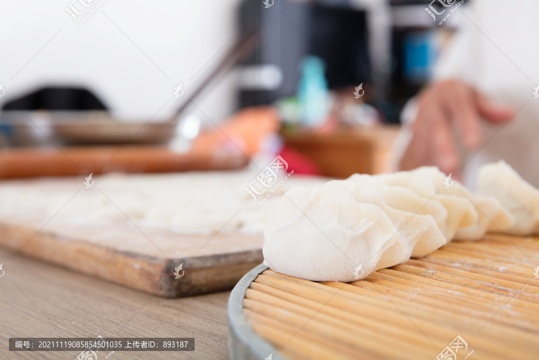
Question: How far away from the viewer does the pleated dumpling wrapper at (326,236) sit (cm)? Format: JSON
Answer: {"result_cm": 35.8}

